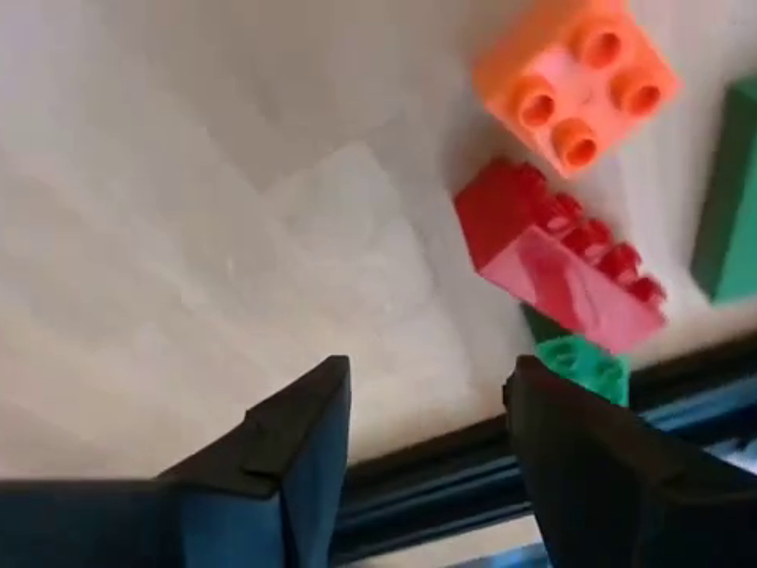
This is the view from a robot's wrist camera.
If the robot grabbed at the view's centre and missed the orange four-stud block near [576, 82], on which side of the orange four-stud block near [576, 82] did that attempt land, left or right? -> left
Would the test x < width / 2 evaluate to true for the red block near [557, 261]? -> no
